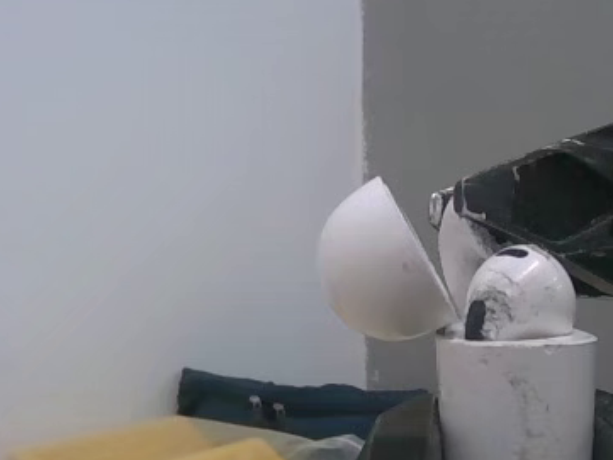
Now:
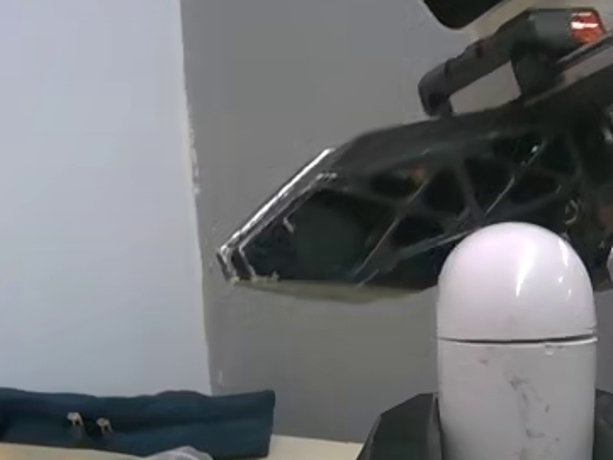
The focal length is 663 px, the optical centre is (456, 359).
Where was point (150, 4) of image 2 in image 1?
[337, 29]
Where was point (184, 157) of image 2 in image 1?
[357, 168]
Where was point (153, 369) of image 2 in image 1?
[318, 363]
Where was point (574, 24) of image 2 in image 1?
moved
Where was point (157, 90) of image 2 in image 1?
[338, 107]
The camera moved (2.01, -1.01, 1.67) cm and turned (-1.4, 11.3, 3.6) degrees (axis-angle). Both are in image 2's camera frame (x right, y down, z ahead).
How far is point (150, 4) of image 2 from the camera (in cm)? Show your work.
In image 1: (337, 29)
Lens distortion: too large to triangulate
Depth: about 79.2 cm
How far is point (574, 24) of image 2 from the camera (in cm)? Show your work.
In image 1: it moved, so can't triangulate
Depth: about 13.8 cm
